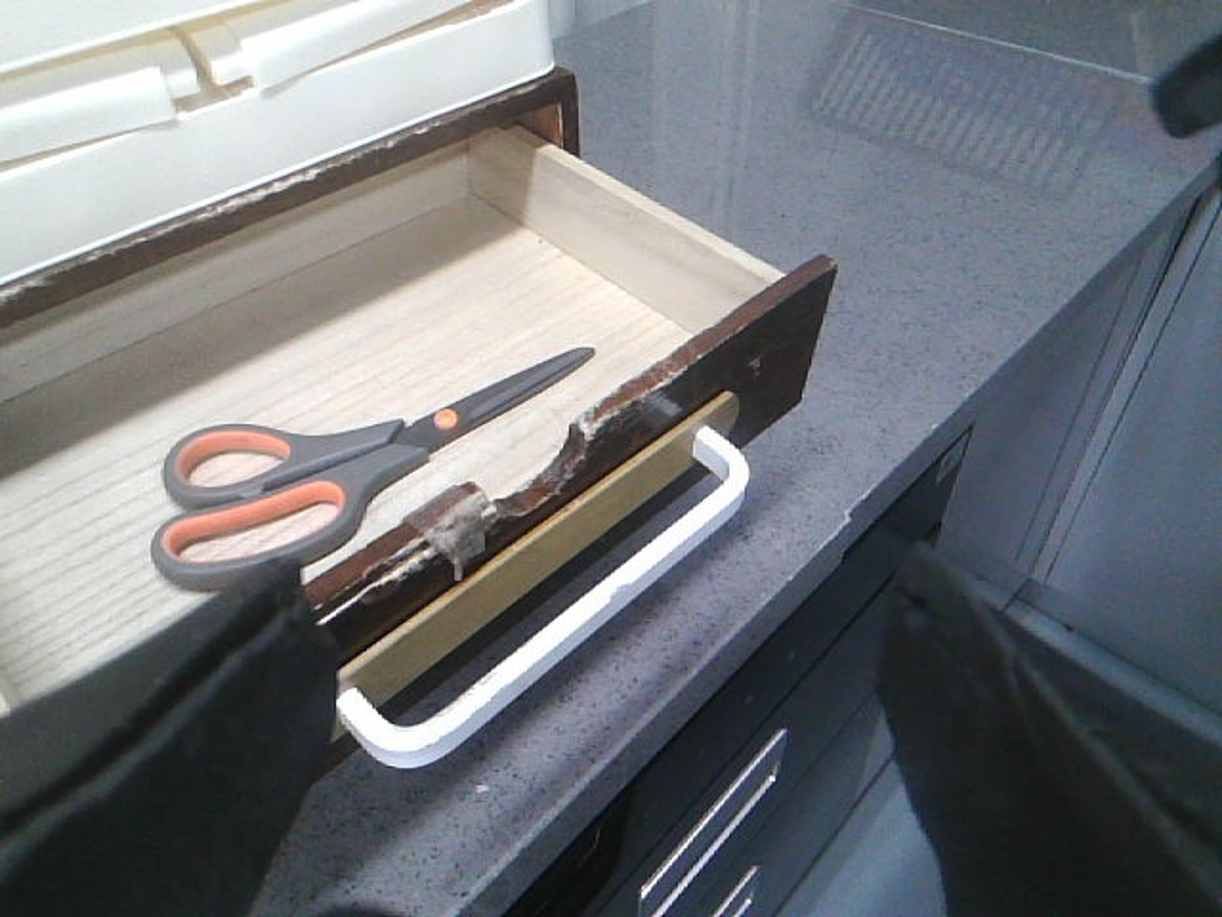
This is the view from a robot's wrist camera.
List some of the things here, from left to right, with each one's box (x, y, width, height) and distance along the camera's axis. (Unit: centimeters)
- wooden drawer box: [0, 71, 832, 634]; 47.1 cm
- gray orange scissors: [151, 348, 443, 242]; 36.6 cm

